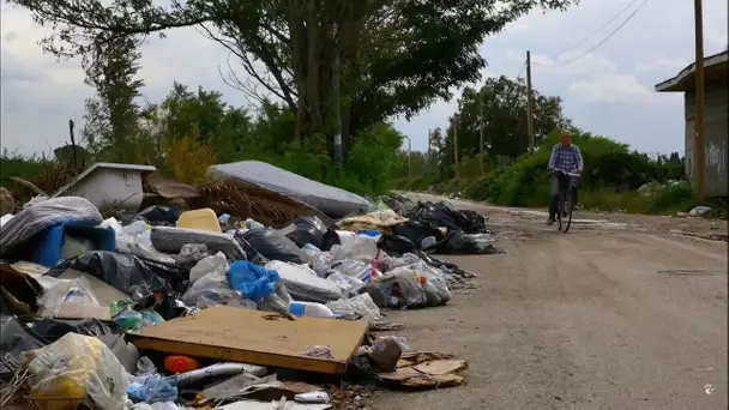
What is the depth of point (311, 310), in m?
5.891
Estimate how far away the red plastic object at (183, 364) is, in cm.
429.7
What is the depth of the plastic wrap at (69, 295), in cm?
514.5
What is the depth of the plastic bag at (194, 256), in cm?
710.5
